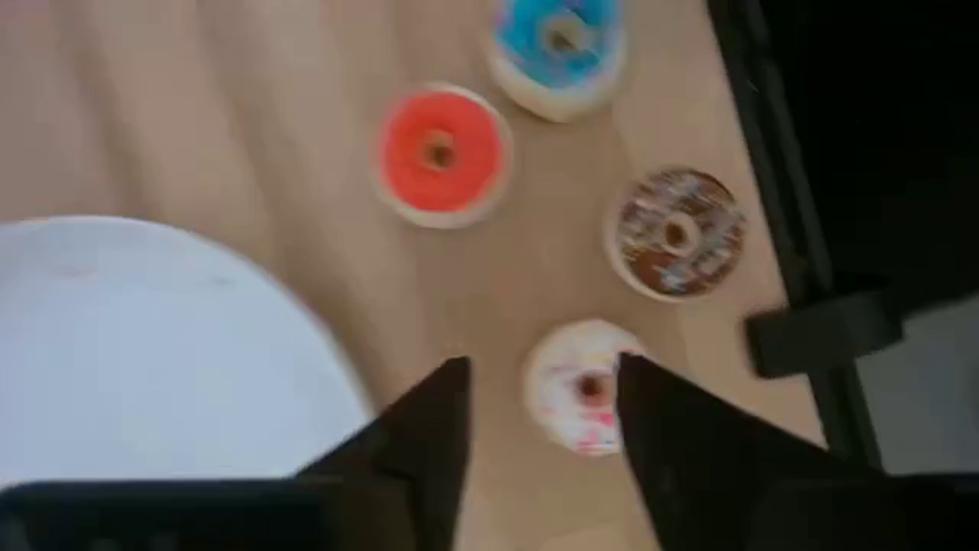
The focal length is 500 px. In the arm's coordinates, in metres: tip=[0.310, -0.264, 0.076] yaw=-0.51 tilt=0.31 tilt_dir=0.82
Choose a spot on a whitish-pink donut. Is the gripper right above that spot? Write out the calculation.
Whitish-pink donut: at (583, 389)
Going straight down, the gripper lands at: (503, 319)
Error right in the picture ≈ 0.028 m
Error up in the picture ≈ -0.025 m
Picture right, in the arm's axes = (cos(yaw), sin(yaw)) = (cos(-0.51), sin(-0.51)) = (0.873, -0.488)
Picture up, in the arm's axes = (-sin(yaw), cos(yaw)) = (0.488, 0.873)
Move = error right × picture right + error up × picture up = 0.028 × (0.873, -0.488) + (-0.025) × (0.488, 0.873) = (0.012, -0.035) m
Target = tip + move = (0.310, -0.264) + (0.012, -0.035) = (0.322, -0.299) m
Length of the move = √(0.012² + (-0.035)²) = 0.037 m
Lined up (within 0.02 m)? 0.037 ≥ 0.02, so no
